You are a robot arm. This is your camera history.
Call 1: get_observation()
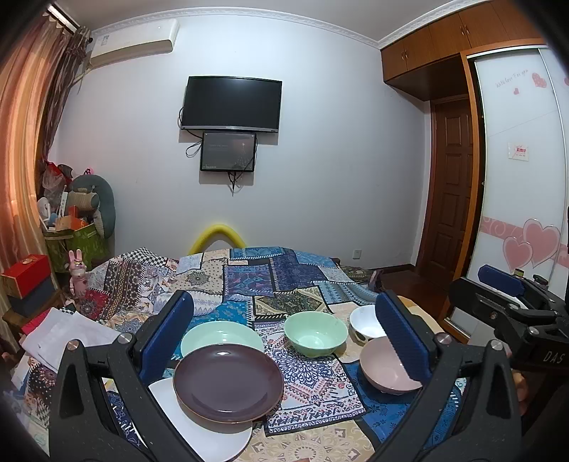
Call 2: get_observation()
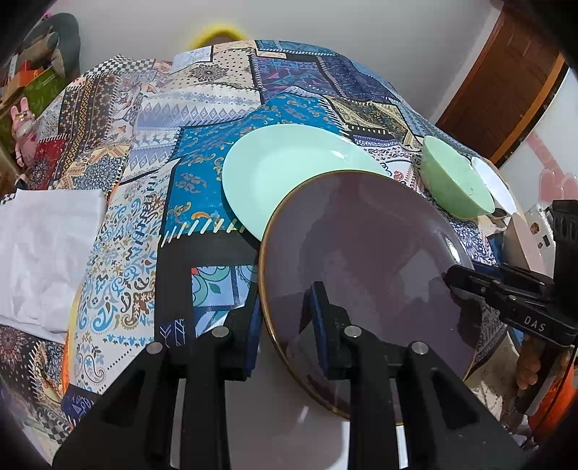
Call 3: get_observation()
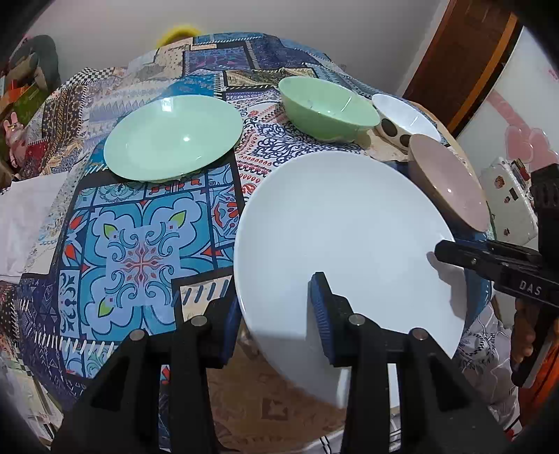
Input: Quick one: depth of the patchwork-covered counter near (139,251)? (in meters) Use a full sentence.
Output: The picture puts the patchwork-covered counter near (139,251) at a depth of 0.154 m.
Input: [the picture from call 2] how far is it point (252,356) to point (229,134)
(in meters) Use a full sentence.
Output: The real-world distance between point (252,356) and point (229,134) is approximately 0.231 m.
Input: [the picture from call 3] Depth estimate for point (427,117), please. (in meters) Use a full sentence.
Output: Point (427,117) appears at a camera distance of 0.338 m.
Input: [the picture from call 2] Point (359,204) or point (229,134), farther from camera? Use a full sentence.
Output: As for point (359,204) and point (229,134), the farther away is point (229,134).
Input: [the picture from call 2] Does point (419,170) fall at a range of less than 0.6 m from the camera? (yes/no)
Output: Yes.
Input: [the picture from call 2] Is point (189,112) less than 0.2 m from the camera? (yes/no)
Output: No.
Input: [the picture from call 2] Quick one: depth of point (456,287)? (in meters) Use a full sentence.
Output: From the lens, point (456,287) is about 0.153 m away.
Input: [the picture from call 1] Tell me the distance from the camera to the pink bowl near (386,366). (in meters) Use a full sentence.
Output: Seen from the camera, the pink bowl near (386,366) lies at a depth of 0.353 m.
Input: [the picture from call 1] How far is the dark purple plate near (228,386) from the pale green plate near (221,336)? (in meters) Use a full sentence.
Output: From the dark purple plate near (228,386) to the pale green plate near (221,336) it is 0.168 m.
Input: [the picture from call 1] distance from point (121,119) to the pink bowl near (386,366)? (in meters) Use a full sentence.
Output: The 3D distance between point (121,119) and the pink bowl near (386,366) comes to 2.087 m.
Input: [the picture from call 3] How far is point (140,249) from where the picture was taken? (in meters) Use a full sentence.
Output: The z-distance from the camera to point (140,249) is 0.156 m.
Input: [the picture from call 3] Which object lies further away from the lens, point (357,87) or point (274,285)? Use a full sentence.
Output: Depth comparison of point (357,87) and point (274,285): the farther is point (357,87).
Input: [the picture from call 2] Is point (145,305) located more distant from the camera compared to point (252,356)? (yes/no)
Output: Yes.
